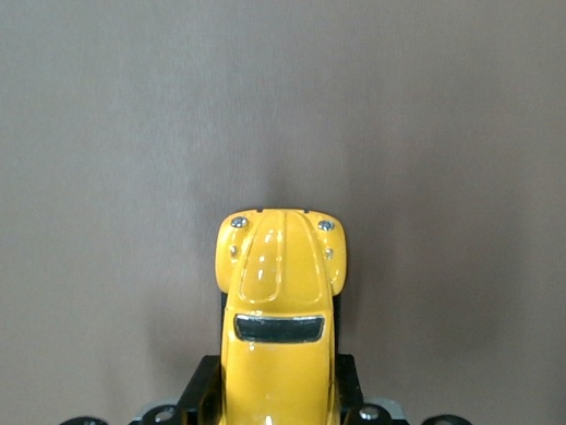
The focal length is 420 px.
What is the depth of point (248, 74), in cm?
16.4
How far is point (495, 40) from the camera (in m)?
0.166
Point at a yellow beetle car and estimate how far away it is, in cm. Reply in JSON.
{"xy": [279, 257], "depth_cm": 14.0}
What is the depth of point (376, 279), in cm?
17.1
